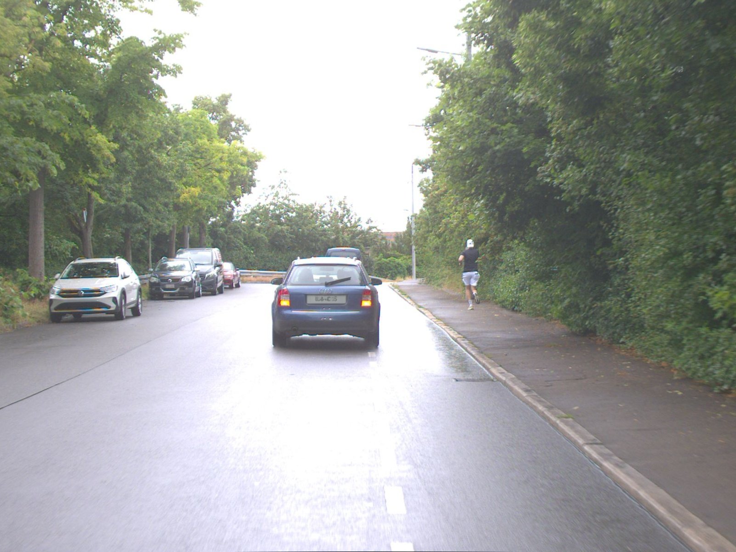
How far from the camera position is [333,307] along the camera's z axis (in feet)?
79.4

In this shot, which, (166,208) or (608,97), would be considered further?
(166,208)

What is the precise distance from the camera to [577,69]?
1741 cm

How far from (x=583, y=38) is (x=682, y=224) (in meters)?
2.27

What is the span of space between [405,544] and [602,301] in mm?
15876

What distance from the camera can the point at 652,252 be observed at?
19.0m

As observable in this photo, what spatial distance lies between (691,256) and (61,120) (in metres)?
20.7

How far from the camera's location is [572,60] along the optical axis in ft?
57.2

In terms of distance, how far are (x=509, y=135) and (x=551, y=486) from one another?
1329cm

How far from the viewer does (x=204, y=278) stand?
188 feet

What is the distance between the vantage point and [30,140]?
115 ft

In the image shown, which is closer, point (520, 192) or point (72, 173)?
point (520, 192)

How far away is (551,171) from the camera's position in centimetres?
2361

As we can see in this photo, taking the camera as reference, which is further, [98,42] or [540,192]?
[98,42]

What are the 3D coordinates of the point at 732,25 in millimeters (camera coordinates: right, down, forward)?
(3391, -2319, 14682)

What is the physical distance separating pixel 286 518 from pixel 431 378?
10.3 meters

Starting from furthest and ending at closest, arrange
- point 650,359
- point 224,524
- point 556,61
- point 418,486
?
point 650,359
point 556,61
point 418,486
point 224,524

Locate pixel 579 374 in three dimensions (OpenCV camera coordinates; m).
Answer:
(2.54, 1.17, 18.90)

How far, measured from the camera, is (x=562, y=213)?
2431 cm

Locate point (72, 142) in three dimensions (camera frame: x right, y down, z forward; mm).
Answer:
(-7441, -3348, 39664)

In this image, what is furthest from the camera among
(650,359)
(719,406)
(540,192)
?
(540,192)

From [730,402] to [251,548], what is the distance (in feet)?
26.0

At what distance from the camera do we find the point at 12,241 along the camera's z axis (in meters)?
53.7
